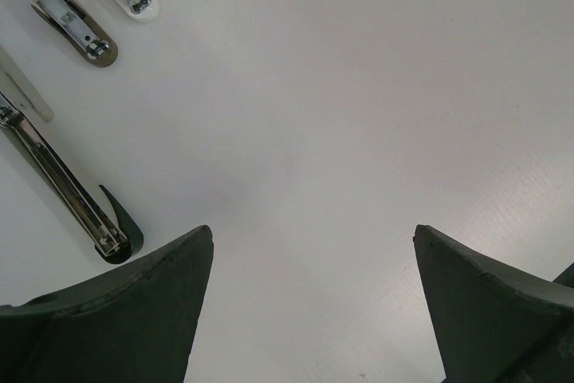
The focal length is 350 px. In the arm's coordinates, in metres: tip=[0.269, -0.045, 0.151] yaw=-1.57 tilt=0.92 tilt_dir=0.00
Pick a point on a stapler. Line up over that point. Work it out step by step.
Stapler: at (9, 97)
Spot straight below the gripper: (316, 221)
Error right in the picture ≈ -0.238 m
Error up in the picture ≈ 0.097 m
Picture right, in the arm's axes = (cos(yaw), sin(yaw)) = (cos(-1.57), sin(-1.57)) = (0.001, -1.000)
Picture up, in the arm's axes = (-sin(yaw), cos(yaw)) = (1.000, 0.001)
Move = error right * picture right + error up * picture up = -0.238 * (0.001, -1.000) + 0.097 * (1.000, 0.001) = (0.097, 0.238) m
New position = tip + move = (0.269, -0.045) + (0.097, 0.238) = (0.366, 0.193) m
Length of the move = sqrt(0.097^2 + 0.238^2) = 0.257 m
Lined up before moving (within 0.02 m)? 0.257 >= 0.02, so no
